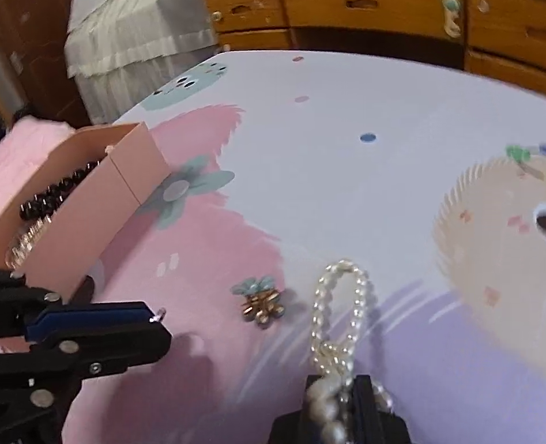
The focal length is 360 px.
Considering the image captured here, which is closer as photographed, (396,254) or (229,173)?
(396,254)

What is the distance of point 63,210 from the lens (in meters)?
0.20

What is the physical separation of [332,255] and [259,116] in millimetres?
168

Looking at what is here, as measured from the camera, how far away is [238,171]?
0.24 metres

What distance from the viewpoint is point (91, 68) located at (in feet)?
5.50

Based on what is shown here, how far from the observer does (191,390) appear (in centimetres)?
14.0

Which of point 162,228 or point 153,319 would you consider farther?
point 162,228

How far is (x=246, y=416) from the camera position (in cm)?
12.5

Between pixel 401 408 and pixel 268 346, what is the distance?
0.06 m

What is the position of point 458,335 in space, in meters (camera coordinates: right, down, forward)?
(0.074, 0.044, 0.121)

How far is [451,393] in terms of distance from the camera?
0.11 meters

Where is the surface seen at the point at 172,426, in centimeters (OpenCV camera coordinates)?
(-4.8, 8.5, 13.0)

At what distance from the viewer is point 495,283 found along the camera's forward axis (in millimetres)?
132

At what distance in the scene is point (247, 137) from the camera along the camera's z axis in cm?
27.1

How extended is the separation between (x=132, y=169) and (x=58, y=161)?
0.12 m

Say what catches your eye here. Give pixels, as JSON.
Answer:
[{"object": "pearl strand", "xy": [338, 323]}]

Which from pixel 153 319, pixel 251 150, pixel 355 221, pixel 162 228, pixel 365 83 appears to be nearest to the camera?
pixel 153 319

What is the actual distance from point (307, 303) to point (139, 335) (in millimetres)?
74
